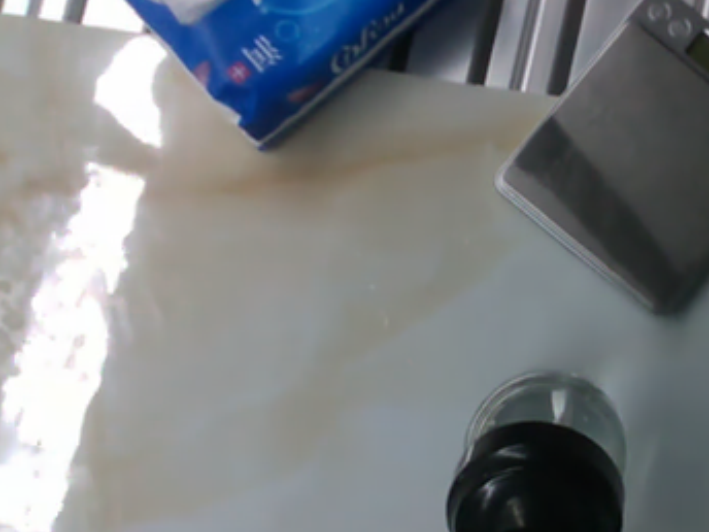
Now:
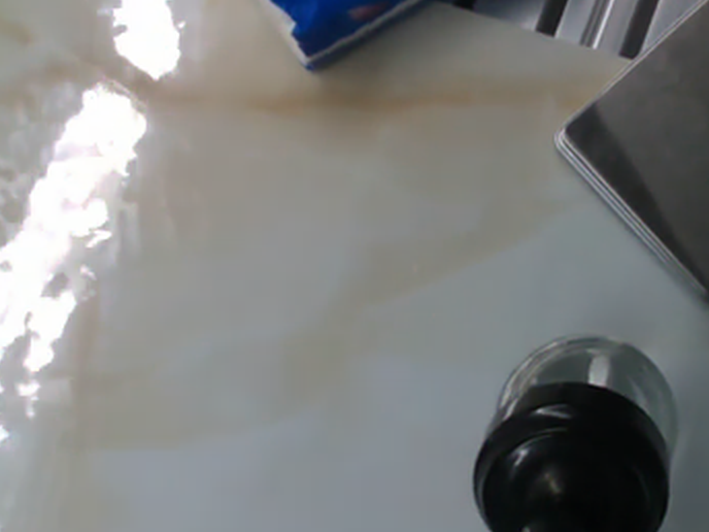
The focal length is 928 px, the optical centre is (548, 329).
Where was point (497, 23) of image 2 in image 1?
[429, 81]
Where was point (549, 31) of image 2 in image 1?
[479, 81]
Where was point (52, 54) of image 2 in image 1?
[28, 171]
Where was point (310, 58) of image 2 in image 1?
[260, 141]
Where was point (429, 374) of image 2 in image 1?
[411, 415]
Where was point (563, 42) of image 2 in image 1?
[493, 89]
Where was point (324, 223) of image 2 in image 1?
[296, 290]
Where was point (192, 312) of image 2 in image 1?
[189, 389]
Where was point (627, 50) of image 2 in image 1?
[554, 87]
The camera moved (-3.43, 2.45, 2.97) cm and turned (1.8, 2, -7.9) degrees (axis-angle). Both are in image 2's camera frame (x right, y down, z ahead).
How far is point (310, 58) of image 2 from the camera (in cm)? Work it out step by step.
In image 1: (260, 141)
Lens distortion: small
Without the rotation = (260, 141) rotated by (-1.8, -2, 7.9) degrees = (253, 129)
Disparity in y = 129 - 58 = 71 px
Pixels from centre = 129 - 329 = -200 px
Depth = (focal length × move down - pixels from centre × move ahead) / disparity = (928 × 2.45 - (-200) × 2.97) / 71 = (2273.6 - (-594)) / 71 = 2867.6 / 71 = 40.4 cm
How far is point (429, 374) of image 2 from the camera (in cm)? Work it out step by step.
In image 1: (411, 415)
Lens distortion: small
Without the rotation = (411, 415) rotated by (-1.8, -2, 7.9) degrees = (365, 423)
Disparity in x = 365 - 429 = -64 px
Pixels from centre = 365 - 548 = -183 px
Depth = (focal length × move right - pixels from centre × move ahead) / disparity = (928 × (-3.43) - (-183) × 2.97) / (-64) = (-3183.04 - (-543.51)) / (-64) = -2639.53 / (-64) = 41.2 cm
